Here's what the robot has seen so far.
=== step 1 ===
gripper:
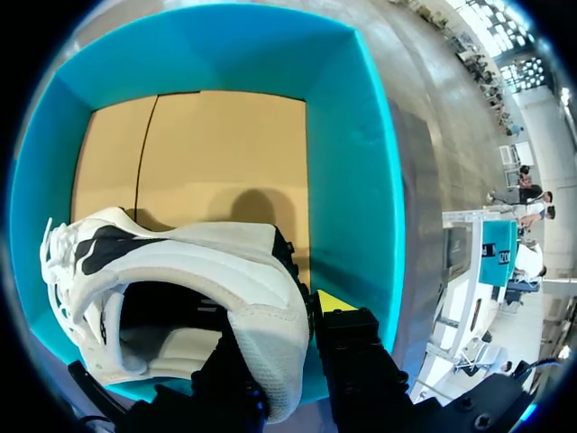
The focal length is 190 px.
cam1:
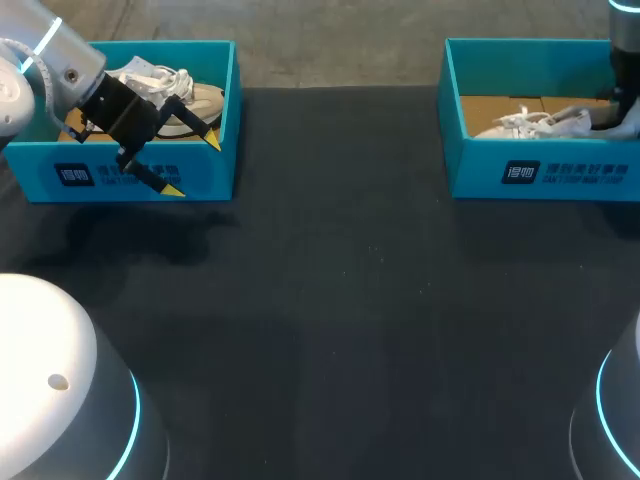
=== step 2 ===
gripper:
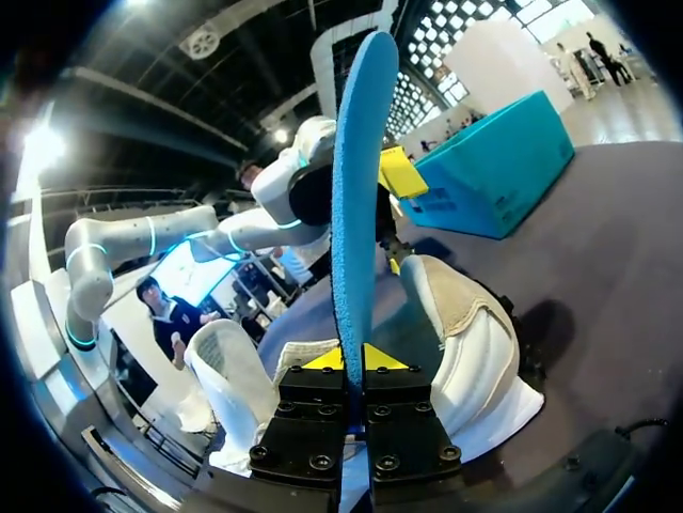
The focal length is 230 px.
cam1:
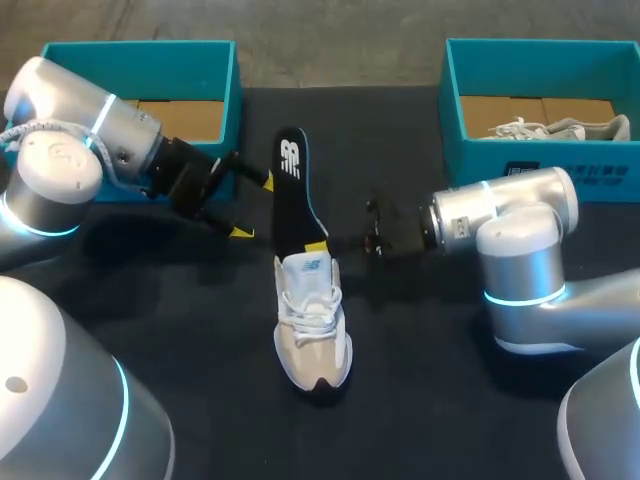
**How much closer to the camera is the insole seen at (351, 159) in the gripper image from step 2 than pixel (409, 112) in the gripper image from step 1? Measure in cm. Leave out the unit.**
22.6

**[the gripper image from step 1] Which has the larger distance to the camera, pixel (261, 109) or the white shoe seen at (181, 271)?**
pixel (261, 109)

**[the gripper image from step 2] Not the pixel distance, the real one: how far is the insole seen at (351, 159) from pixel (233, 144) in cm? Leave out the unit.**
682.5

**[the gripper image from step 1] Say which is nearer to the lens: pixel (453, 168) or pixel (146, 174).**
pixel (146, 174)

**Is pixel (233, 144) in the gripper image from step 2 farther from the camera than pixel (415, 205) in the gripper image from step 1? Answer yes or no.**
yes

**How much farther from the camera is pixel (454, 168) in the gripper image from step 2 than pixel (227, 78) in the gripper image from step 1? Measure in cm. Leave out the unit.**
8.7

